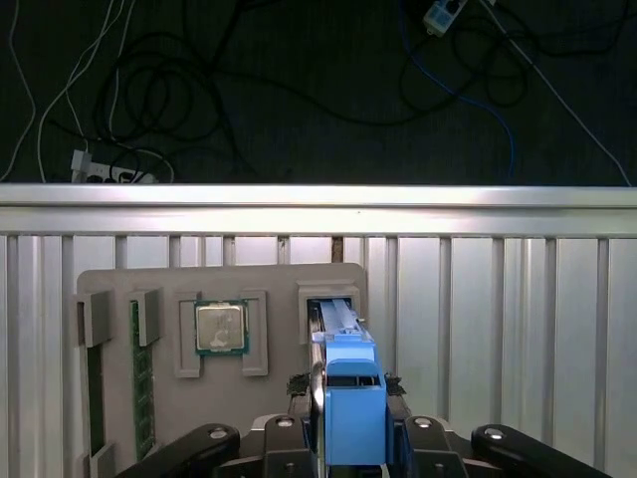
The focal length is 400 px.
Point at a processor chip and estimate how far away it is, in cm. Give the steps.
Pixel: (220, 321)
Edge pixels: (219, 302), (221, 353)
Span in pixels = sqrt((221 - 219)^2 + (353 - 302)^2) = 51 px
Physical span ≈ 3.5 cm
Depth = focal length * physical span / span in pixels = 400 * 3.5 / 51 = 27.5 cm
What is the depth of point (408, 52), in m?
1.089
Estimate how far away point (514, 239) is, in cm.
29.0
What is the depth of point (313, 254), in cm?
28.8
